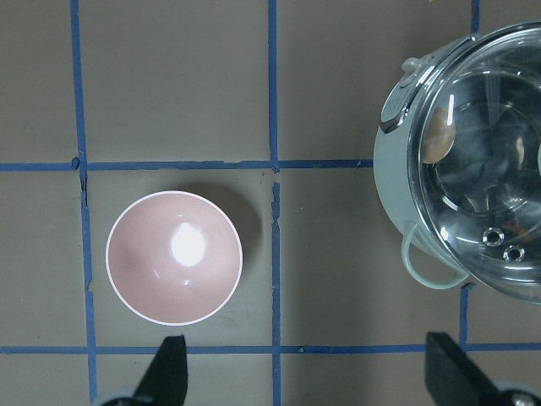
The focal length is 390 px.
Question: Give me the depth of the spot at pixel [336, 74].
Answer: 47.6 centimeters.

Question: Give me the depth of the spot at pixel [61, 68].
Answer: 47.7 centimeters.

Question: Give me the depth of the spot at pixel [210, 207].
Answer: 43.4 centimeters.

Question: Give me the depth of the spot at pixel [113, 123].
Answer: 48.3 centimeters.

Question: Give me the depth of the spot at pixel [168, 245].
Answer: 48.6 centimeters.

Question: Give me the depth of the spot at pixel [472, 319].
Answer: 50.1 centimeters.

